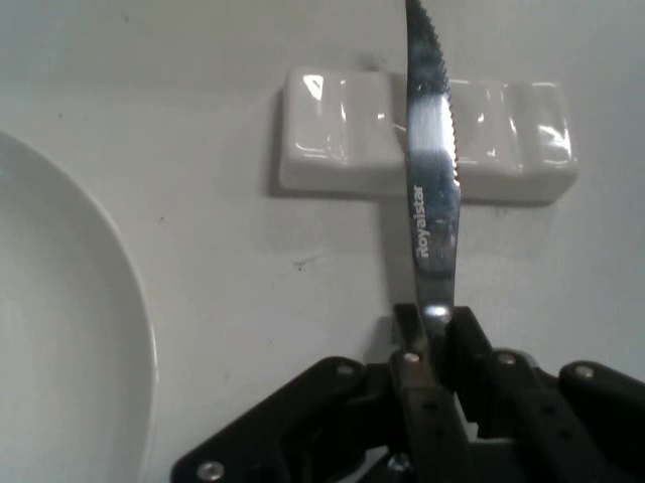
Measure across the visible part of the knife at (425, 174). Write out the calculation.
Real span ~ 1.5 cm
Endpoints: (406, 176), (456, 173)
Span in the image = sqrt((456 - 406)**2 + (176 - 173)**2) = 50 px
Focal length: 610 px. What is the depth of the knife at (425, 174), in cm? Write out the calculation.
Depth = focal length * real span / span in the image = 610 * 1.5 / 50 = 18.3 cm
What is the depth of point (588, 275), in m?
0.223
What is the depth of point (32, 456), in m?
0.182
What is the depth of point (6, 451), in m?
0.183
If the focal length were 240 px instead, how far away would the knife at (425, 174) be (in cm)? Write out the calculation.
Depth = focal length * real span / span in the image = 240 * 1.5 / 50 = 7.2 cm
